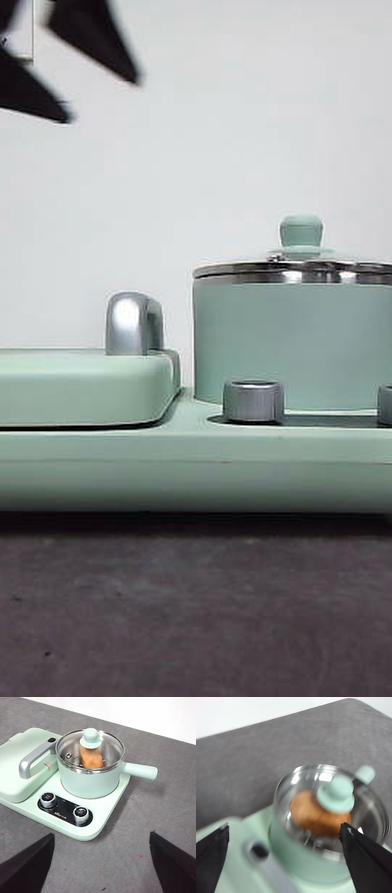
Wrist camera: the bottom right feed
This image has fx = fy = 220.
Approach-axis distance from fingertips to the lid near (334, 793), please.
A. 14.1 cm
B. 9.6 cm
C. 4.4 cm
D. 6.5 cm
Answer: A
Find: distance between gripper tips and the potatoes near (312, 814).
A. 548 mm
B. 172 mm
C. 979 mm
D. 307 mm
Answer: B
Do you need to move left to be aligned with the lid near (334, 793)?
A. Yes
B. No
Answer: B
